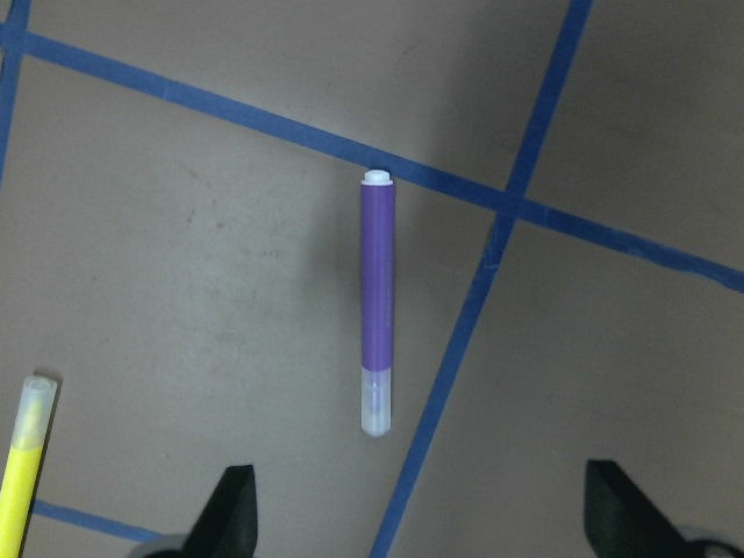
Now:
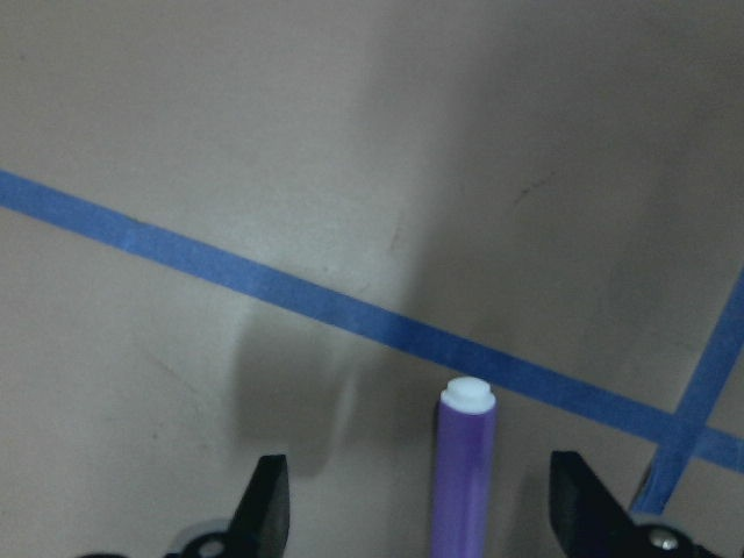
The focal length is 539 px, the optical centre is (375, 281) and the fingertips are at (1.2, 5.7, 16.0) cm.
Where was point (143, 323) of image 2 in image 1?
[178, 146]
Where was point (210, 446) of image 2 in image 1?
[224, 224]
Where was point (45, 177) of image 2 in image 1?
[113, 53]
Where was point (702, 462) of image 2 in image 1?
[523, 221]
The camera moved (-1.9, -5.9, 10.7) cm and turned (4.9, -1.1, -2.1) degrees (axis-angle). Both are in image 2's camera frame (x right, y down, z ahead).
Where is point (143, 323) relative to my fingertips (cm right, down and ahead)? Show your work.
Same point in image 1: (178, 146)
Lens distortion: small
With the camera's turn undone = (178, 146) rotated by (-4.9, 1.1, 2.1) degrees = (197, 188)
Shift in y = 188 - 323 = -135 px
Pixels from centre = 188 - 281 = -93 px
Depth = (focal length · move down - pixels from centre · move ahead) / shift = (539 · (-5.9) - (-93) · 10.7) / (-135) = (-3180.1 - (-995.1)) / (-135) = -2185 / (-135) = 16.2 cm
Right of the camera = (x - centre x) · depth / focal length = (143 - 375) · 16.2 / 539 = -7.0 cm
Down from the camera = (y - centre y) · depth / focal length = (323 - 281) · 16.2 / 539 = 1.3 cm
From the fingertips = (right, down, depth) - fingertips = (-7.0, 1.3, 16.2) - (1.2, 5.7, 16.0) = (-8.2, -4.4, 0.2) cm
Is that point where the fingertips would close? no
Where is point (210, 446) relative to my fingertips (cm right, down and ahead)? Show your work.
Same point in image 1: (224, 224)
Lens distortion: small
With the camera's turn undone = (224, 224) rotated by (-4.9, 1.1, 2.1) degrees = (237, 265)
Shift in y = 265 - 446 = -181 px
Pixels from centre = 265 - 281 = -16 px
Depth = (focal length · move down - pixels from centre · move ahead) / shift = (539 · (-5.9) - (-16) · 10.7) / (-181) = (-3180.1 - (-171.2)) / (-181) = -3008.9 / (-181) = 16.6 cm
Right of the camera = (x - centre x) · depth / focal length = (210 - 375) · 16.6 / 539 = -5.1 cm
Down from the camera = (y - centre y) · depth / focal length = (446 - 281) · 16.6 / 539 = 5.1 cm
From the fingertips = (right, down, depth) - fingertips = (-5.1, 5.1, 16.6) - (1.2, 5.7, 16.0) = (-6.3, -0.6, 0.6) cm
Is that point where the fingertips would close? no
